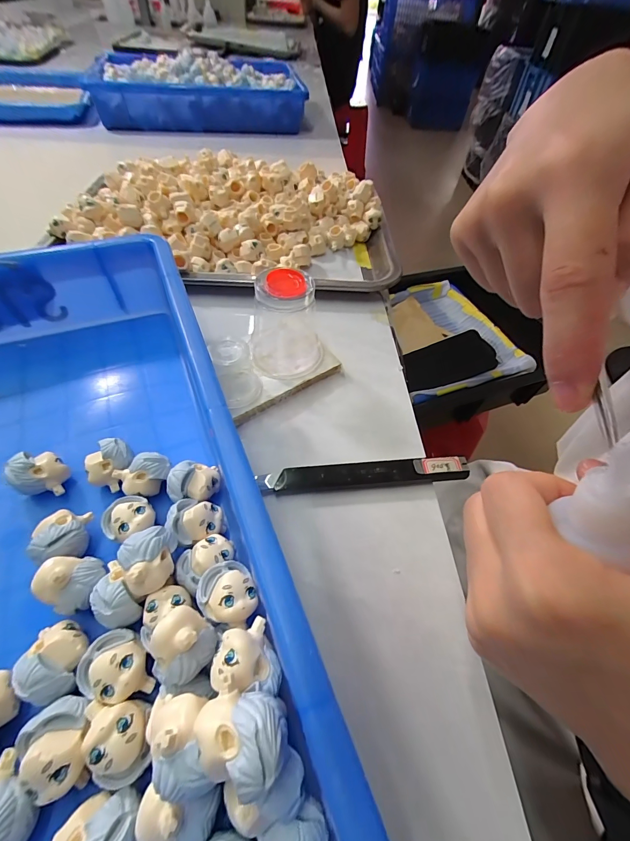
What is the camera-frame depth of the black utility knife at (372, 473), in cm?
21.7
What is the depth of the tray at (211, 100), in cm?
62.9
